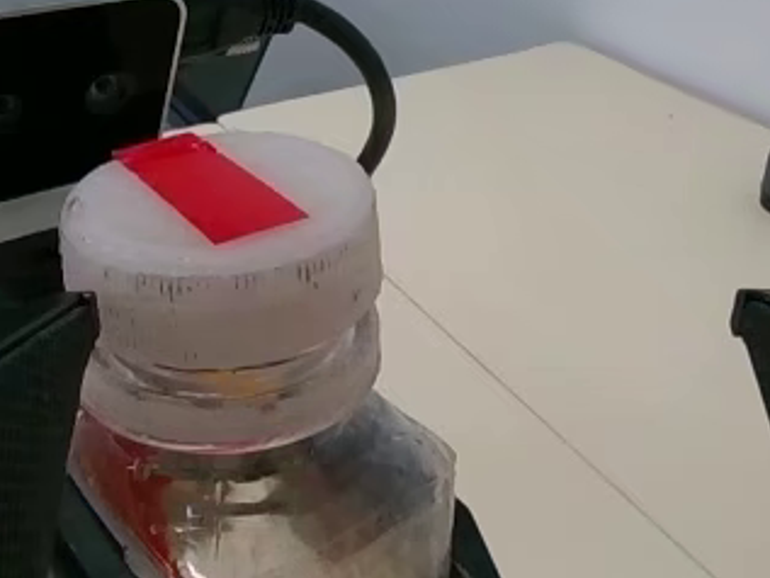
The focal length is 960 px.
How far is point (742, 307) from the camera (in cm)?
10.2
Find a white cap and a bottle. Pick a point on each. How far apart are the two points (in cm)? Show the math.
White cap: at (183, 302), depth ≈ 11.2 cm
Bottle: at (270, 496), depth ≈ 12.4 cm
Offset across the image ≈ 2.8 cm
Depth offset = 12.4 - 11.2 = 1.2 cm
Distance = √(offset across the image² + depth offset²) = √(2.8² + 1.2²) = 3.0 cm
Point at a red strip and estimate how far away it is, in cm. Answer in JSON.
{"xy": [183, 168], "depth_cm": 13.4}
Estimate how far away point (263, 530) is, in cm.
12.3
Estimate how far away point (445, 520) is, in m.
0.133
